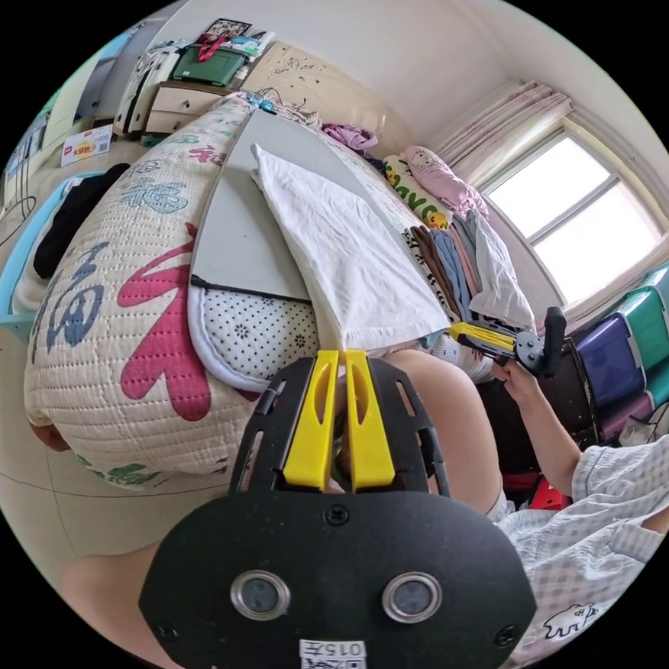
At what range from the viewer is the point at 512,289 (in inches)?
19.75

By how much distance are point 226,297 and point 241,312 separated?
20mm

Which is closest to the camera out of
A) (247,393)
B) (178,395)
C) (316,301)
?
(178,395)

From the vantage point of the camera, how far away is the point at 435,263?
60.5 centimetres

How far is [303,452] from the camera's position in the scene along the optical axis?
66 mm

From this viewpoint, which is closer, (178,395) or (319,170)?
(178,395)

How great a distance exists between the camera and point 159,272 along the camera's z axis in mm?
143

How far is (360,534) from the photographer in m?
0.038

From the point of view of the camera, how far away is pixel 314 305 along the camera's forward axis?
0.690ft

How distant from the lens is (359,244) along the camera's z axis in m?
0.320

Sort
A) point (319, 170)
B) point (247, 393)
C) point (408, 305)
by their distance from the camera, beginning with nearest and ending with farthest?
1. point (247, 393)
2. point (408, 305)
3. point (319, 170)

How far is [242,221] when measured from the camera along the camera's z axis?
22.1 centimetres

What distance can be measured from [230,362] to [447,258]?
2.270ft

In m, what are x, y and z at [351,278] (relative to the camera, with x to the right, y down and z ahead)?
(0.021, -0.068, 0.256)

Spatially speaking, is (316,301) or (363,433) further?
(316,301)

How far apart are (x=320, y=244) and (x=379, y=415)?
0.754 feet

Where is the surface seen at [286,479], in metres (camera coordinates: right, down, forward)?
(-0.016, 0.046, 0.058)

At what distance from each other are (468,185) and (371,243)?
56.92 inches

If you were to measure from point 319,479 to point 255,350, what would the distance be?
127 mm

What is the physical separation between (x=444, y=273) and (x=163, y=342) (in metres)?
0.682

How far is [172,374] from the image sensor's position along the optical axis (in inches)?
4.98

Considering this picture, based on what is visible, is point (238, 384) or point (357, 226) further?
point (357, 226)

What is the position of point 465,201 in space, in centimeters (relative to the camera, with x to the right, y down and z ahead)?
(87.9, -92.5, 114.0)
